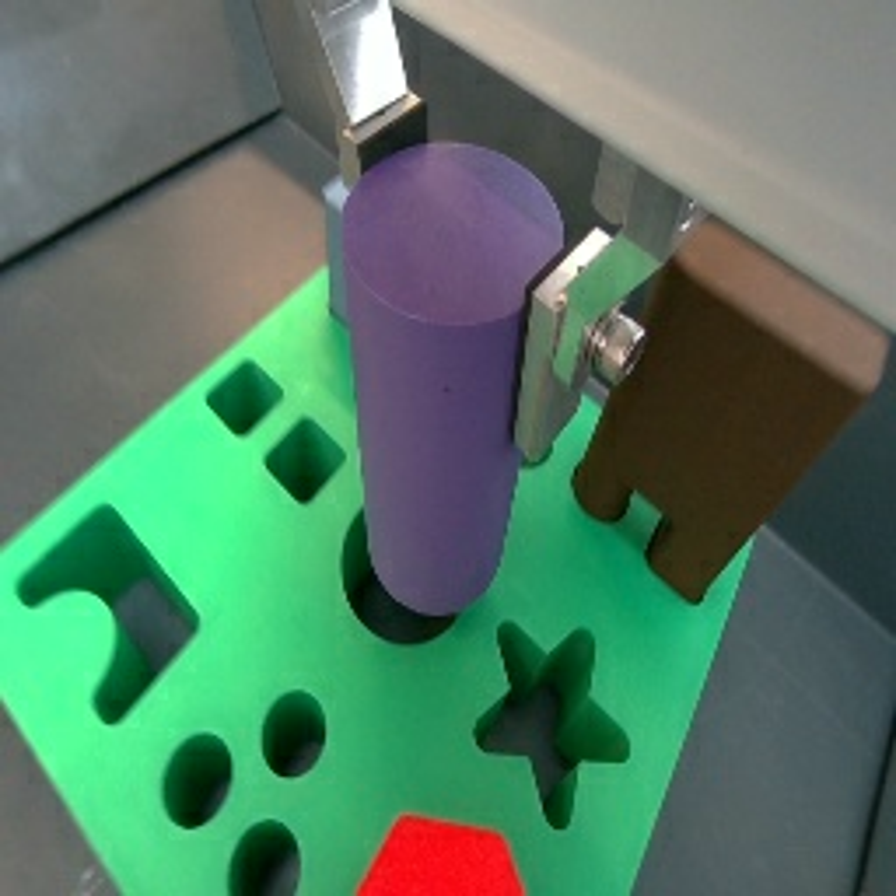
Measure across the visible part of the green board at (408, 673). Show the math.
Physical size: about 24.2 cm
Edge pixels: (59, 501), (658, 797)
Size in the image = sqrt((658 - 59)^2 + (797 - 501)^2) = 668 px
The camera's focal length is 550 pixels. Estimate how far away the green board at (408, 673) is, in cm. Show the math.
Distance = focal length * physical size / size in the image = 550 * 24.2 / 668 = 19.9 cm
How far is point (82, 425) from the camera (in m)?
0.291
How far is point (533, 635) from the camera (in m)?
0.212
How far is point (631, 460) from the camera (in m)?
0.209
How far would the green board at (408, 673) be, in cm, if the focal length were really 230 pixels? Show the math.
Distance = focal length * physical size / size in the image = 230 * 24.2 / 668 = 8.3 cm
